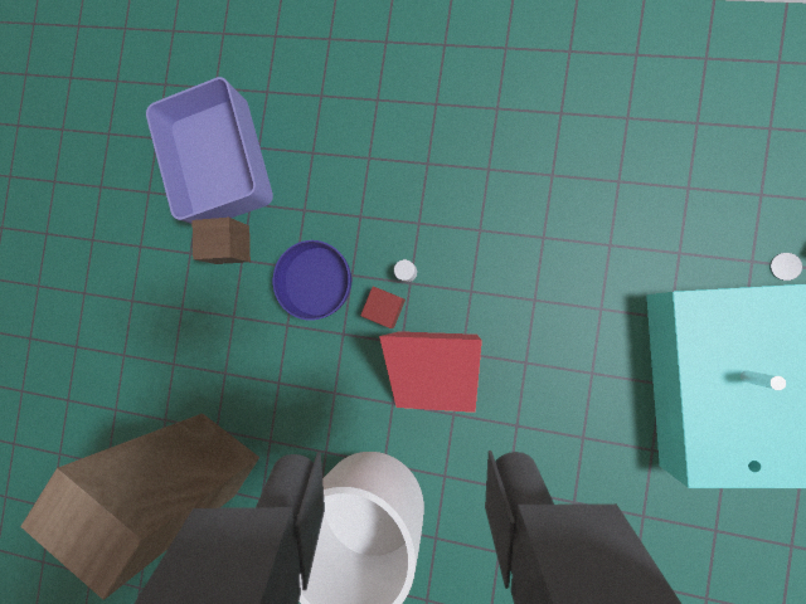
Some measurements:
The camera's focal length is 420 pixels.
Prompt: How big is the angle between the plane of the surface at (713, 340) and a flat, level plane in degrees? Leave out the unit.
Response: 0

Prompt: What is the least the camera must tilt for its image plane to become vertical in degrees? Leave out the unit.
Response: 82

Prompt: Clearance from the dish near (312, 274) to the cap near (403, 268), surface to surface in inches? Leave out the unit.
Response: 1.5

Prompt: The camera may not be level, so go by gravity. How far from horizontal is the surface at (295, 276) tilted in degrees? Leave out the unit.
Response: 0

